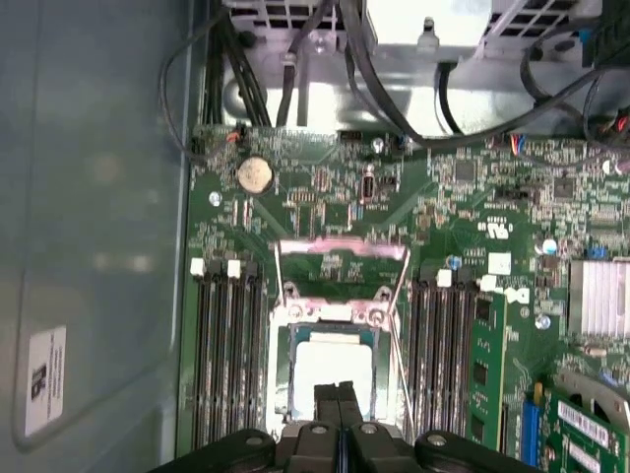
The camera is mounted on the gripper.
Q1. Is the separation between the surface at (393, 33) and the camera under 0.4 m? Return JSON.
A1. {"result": true}

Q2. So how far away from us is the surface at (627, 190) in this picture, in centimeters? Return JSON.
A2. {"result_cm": 22.6}

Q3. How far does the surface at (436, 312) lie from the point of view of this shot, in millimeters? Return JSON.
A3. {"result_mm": 224}

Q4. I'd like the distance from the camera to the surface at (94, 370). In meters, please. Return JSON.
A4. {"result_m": 0.148}

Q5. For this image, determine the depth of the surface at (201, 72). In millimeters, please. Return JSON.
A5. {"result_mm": 247}

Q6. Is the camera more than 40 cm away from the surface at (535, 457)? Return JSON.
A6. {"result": false}

